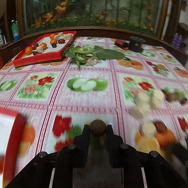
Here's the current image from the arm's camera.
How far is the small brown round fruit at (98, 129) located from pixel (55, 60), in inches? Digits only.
9.9
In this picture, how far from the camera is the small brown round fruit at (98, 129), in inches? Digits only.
4.2
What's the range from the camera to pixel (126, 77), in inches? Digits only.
9.1
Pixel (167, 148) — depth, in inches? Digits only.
4.4
